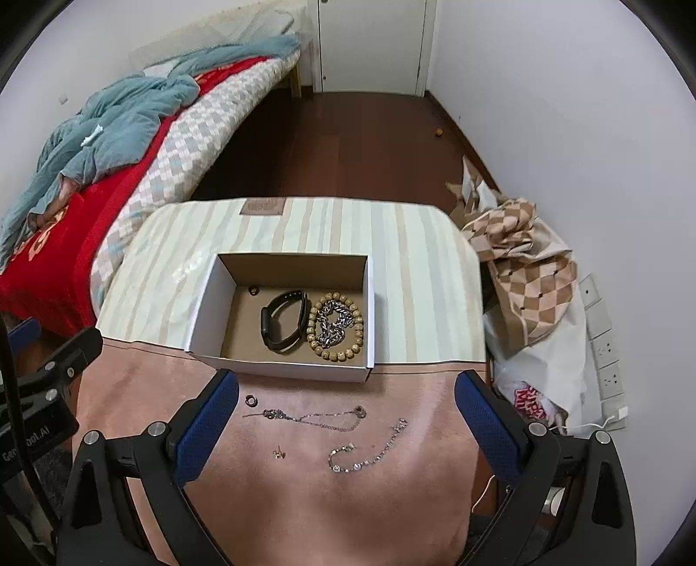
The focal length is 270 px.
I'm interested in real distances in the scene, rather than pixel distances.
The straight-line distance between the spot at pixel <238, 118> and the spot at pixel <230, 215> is 0.575 metres.
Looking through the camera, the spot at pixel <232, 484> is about 0.221 metres away.
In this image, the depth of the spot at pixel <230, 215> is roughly 0.407 metres.
